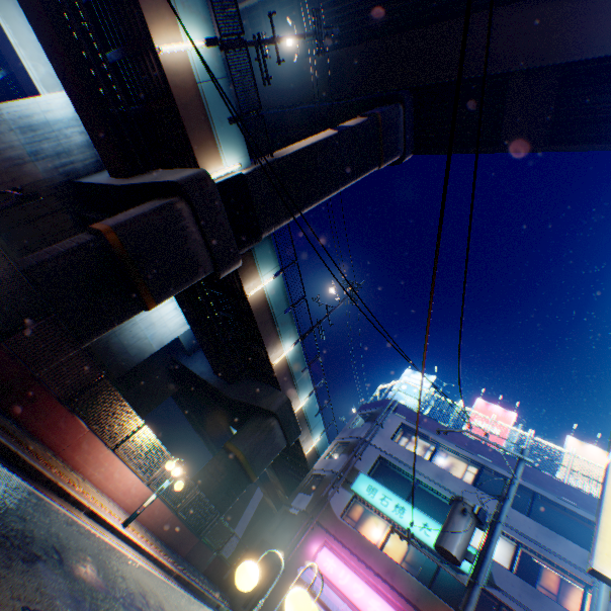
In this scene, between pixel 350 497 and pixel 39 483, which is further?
pixel 350 497

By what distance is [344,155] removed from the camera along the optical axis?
18.4 metres

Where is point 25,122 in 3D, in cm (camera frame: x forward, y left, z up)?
(1540, 1306, 851)

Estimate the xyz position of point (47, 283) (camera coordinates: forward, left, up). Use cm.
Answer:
(972, 770, 64)

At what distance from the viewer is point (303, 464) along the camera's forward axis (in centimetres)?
2703

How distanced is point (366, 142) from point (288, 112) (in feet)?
33.4

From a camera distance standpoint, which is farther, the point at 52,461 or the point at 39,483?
the point at 52,461

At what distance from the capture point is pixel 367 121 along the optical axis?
1923cm

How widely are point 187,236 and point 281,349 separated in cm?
949

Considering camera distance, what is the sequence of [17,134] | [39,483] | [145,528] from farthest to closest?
[17,134] > [145,528] > [39,483]

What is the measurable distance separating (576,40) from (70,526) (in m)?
25.4

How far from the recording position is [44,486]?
7.62 m

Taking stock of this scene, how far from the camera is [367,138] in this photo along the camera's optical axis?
19538 millimetres

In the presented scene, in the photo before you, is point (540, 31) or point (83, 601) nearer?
point (83, 601)

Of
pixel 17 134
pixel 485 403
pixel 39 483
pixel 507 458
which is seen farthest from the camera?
pixel 485 403

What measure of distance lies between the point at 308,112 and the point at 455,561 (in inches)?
1089

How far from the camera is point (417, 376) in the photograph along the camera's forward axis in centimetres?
2774

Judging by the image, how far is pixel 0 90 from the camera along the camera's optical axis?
2219 centimetres

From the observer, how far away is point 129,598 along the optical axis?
7.03 m

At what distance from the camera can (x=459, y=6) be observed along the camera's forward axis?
58.8ft

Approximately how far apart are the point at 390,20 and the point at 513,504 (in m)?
29.7

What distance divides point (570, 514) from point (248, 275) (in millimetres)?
21492

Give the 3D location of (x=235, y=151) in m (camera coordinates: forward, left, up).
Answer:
(13.96, 2.99, 6.55)
